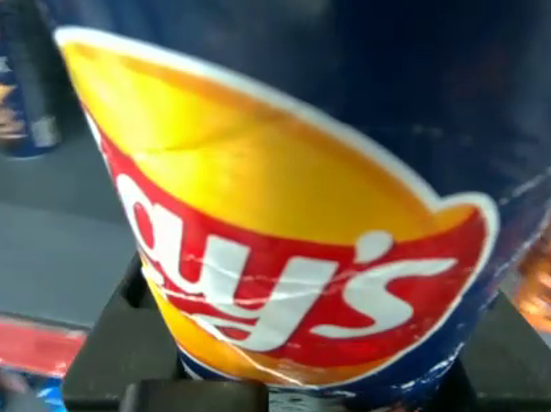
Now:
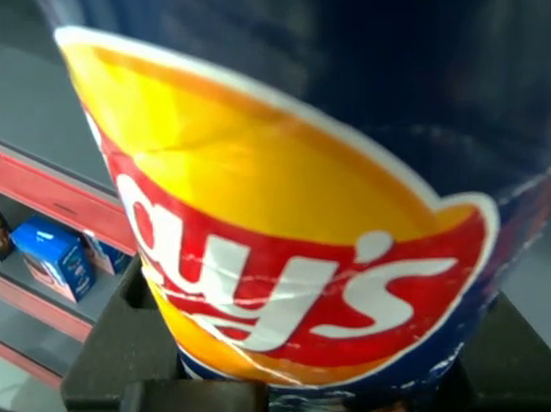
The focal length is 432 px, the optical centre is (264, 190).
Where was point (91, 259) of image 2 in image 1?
out of view
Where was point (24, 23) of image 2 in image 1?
out of view
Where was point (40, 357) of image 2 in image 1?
out of view
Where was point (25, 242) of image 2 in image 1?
out of view
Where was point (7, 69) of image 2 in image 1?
out of view
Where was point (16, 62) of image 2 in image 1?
out of view
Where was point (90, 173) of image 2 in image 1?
out of view
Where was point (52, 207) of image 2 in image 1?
out of view
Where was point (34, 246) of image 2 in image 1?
out of view
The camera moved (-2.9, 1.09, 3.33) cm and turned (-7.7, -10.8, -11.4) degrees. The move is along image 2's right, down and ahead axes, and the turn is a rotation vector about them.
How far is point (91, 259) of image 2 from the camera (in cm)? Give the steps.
Same point in image 1: out of view, so can't triangulate
Depth by eye ≈ 70.7 cm
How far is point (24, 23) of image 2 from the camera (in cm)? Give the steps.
Same point in image 1: out of view, so can't triangulate
Depth by eye ≈ 49.0 cm
